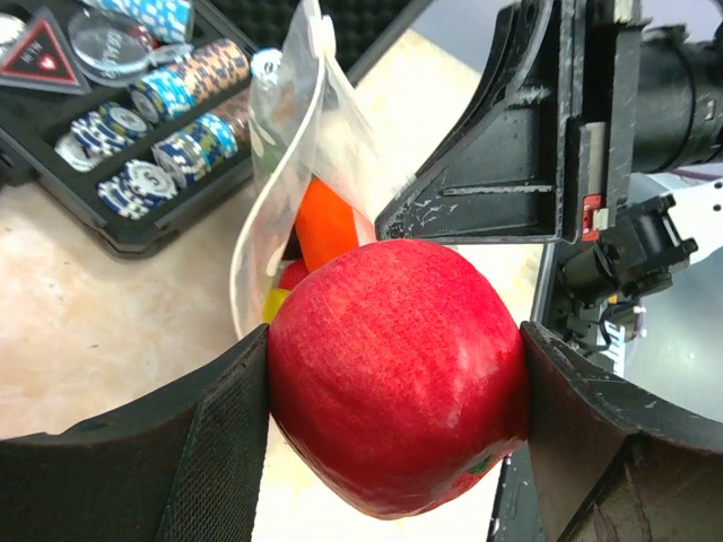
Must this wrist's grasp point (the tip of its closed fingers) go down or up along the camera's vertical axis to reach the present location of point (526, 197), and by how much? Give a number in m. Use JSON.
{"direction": "up", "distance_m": 0.053}

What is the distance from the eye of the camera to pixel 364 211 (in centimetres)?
22.9

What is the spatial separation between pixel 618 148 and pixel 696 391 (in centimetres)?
53.1

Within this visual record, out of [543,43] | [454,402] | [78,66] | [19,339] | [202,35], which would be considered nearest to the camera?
[454,402]

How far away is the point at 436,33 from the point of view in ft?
2.155

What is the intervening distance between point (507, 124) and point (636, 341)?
18.75 inches

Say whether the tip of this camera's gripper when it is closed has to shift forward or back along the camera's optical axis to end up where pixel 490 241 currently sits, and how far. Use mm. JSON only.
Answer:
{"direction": "forward", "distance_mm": 68}

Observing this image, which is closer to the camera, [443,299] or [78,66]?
[443,299]

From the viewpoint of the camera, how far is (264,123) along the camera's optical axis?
25.0 centimetres

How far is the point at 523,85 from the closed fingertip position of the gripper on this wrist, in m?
0.117

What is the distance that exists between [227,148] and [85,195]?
0.110 meters

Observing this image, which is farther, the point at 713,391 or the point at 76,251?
the point at 713,391

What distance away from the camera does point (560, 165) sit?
0.197 meters

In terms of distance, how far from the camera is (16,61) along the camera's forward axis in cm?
39.3

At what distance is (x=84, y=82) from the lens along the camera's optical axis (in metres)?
0.401

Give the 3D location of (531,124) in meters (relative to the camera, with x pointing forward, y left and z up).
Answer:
(0.204, -0.073, 0.063)

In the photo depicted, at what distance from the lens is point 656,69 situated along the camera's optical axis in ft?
0.624

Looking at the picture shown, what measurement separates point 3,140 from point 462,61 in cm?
53.1

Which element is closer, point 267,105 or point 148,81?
point 267,105

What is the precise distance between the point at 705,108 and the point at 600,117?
0.158 ft

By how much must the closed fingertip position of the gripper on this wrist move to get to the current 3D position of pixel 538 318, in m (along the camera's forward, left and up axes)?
(0.383, -0.186, -0.034)

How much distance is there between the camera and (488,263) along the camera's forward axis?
1.770 feet

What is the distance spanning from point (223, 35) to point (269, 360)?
1.377 feet

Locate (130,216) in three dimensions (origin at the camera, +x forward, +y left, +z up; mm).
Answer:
(376, 170, 41)

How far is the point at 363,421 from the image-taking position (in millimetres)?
109

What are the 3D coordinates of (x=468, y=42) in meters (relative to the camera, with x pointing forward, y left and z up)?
(0.666, -0.149, 0.318)

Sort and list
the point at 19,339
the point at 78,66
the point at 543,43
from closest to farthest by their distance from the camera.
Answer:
1. the point at 543,43
2. the point at 19,339
3. the point at 78,66
